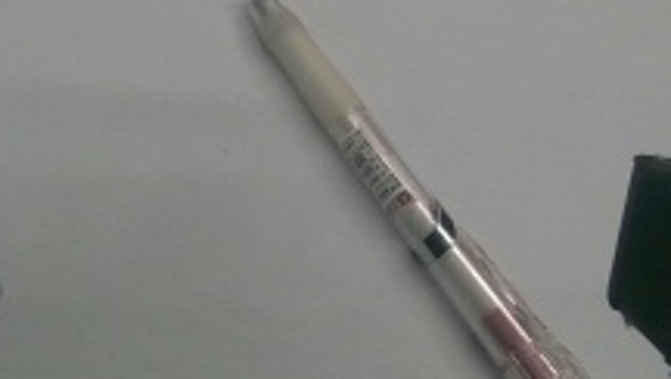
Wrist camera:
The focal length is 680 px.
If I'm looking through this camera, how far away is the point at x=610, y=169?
The depth of the point at x=610, y=169 is 20.8 centimetres.
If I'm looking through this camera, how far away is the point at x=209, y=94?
The depth of the point at x=209, y=94 is 18.0 centimetres.
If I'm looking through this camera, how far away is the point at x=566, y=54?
The depth of the point at x=566, y=54 is 23.4 centimetres.
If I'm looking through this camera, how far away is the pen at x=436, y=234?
The depth of the pen at x=436, y=234 is 16.4 centimetres.
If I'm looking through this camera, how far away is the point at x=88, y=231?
The depth of the point at x=88, y=231 is 14.7 centimetres.
